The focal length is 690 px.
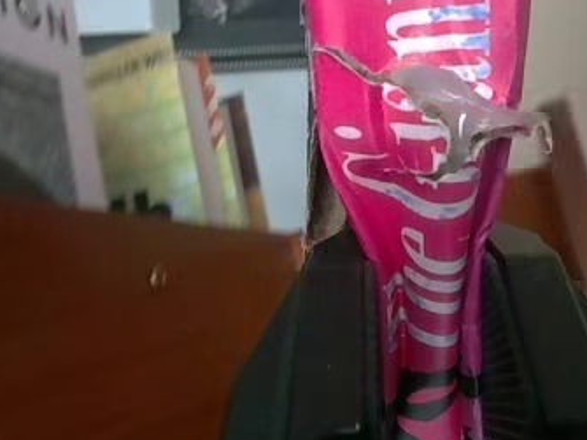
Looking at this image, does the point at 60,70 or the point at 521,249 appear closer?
the point at 521,249

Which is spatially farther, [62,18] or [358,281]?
[62,18]

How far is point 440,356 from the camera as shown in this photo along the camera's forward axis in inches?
3.23

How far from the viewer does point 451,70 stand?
0.243ft

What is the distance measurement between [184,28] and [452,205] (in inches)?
26.48

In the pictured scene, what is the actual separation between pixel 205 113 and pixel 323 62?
9.02 inches

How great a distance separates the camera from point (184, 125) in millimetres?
292

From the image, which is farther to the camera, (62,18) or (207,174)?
(207,174)

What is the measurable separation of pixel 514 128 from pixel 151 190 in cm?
24.1

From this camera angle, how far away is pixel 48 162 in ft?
0.683

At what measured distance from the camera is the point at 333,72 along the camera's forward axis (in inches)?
3.04

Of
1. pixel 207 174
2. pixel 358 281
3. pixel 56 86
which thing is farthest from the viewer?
pixel 207 174

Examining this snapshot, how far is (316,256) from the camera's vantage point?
81 mm

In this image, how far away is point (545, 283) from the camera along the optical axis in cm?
7.3

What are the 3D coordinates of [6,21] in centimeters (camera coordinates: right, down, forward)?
(-8.3, -5.7, 20.5)

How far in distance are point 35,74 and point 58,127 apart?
0.017 metres

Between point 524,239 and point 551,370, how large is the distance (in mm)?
21

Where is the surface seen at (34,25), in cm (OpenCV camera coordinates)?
(-7.9, -6.0, 21.8)

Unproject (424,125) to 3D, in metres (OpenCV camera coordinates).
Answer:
(0.014, -0.010, 0.073)

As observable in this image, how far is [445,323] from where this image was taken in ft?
0.264

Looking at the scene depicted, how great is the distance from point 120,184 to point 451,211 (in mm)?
248

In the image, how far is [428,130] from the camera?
73 millimetres

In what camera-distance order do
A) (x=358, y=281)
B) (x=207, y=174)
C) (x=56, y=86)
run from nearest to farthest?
(x=358, y=281)
(x=56, y=86)
(x=207, y=174)
